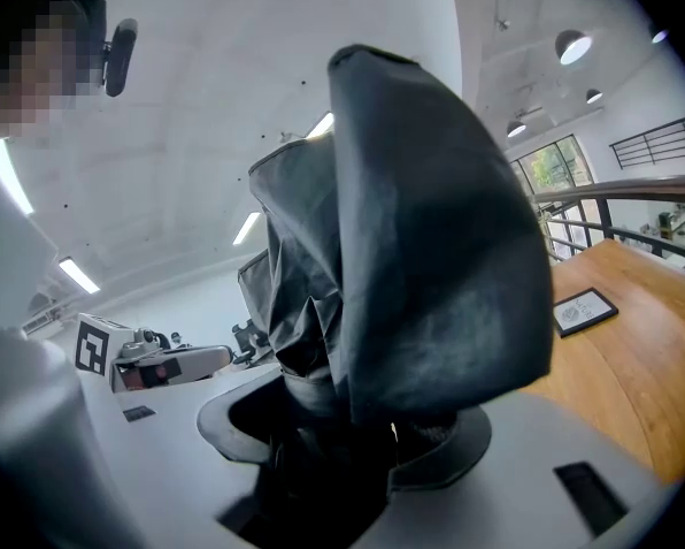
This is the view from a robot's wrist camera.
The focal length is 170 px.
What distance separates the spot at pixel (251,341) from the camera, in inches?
Depth: 147.2 in.
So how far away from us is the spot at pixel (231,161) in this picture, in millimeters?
Roughly 2428 mm from the viewpoint.
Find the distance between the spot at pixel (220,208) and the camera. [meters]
Somewhere near 3.332 m.
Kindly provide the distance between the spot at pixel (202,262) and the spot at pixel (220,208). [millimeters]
Close to 1417 mm.
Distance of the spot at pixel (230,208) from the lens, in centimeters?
Maybe 352.4 cm.
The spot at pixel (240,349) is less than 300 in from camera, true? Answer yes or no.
Yes
